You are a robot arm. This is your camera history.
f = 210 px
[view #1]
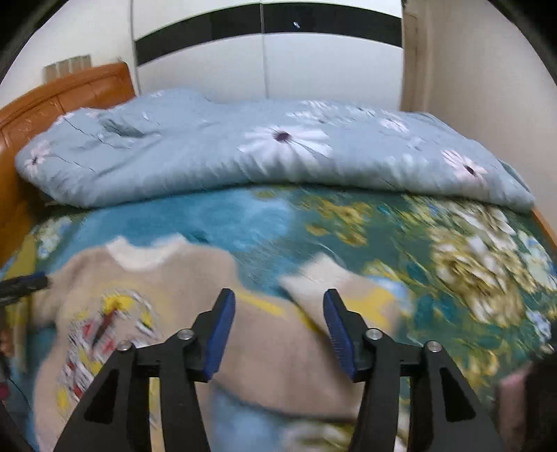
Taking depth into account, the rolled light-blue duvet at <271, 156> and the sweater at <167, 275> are twenty-nine centimetres apart.
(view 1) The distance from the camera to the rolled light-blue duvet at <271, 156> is forty centimetres.
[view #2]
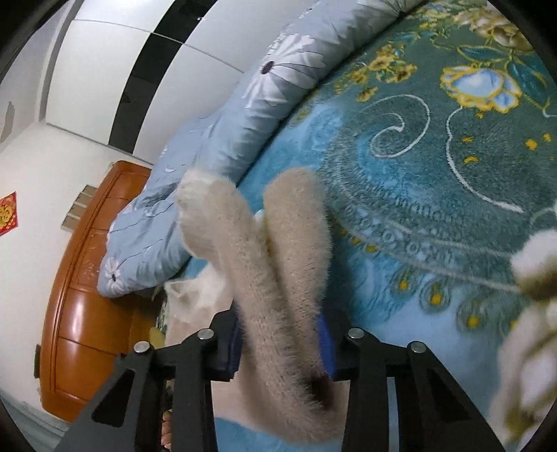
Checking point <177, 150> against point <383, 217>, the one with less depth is point <383, 217>.
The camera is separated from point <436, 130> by twelve centimetres.
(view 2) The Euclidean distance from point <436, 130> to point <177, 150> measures one hundred eighteen centimetres.
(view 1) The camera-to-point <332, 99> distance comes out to one hundred thirty-three centimetres.
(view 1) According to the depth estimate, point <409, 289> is twenty-three centimetres from the camera.
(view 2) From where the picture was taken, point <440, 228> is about eleven centimetres away.
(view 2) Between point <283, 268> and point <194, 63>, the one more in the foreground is point <283, 268>.
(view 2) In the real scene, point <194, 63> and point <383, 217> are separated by one hundred sixty-eight centimetres, point to point.
